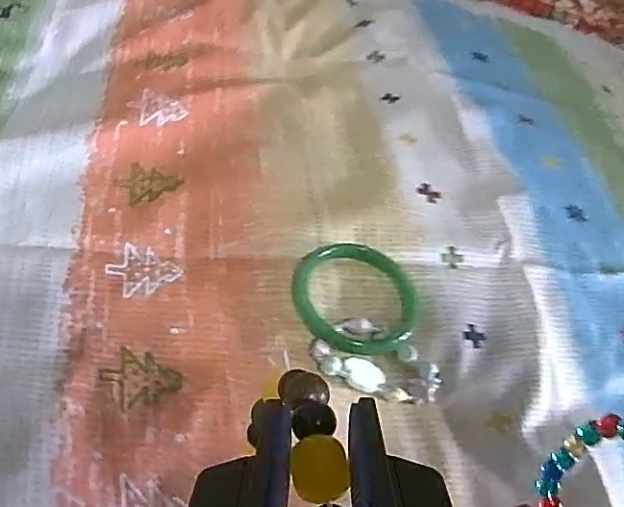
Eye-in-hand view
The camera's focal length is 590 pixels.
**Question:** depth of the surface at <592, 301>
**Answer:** Approx. 39.3 cm.

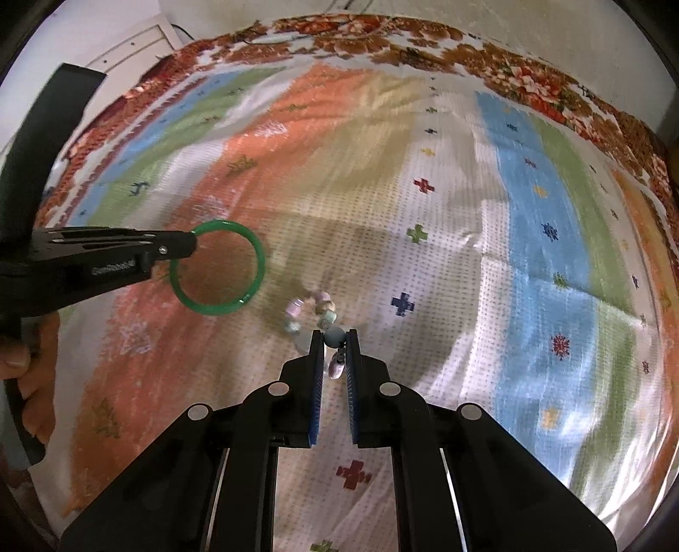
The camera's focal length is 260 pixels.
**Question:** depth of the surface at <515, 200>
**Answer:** Approx. 20.9 cm.

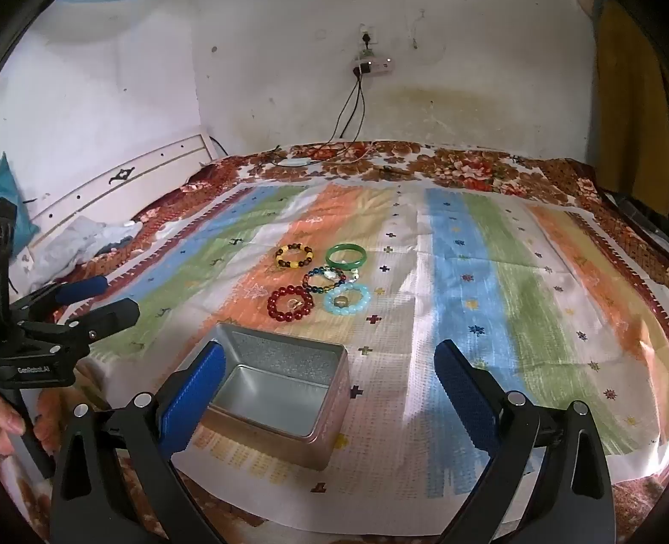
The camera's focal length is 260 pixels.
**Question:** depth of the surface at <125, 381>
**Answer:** Approx. 24.7 cm.

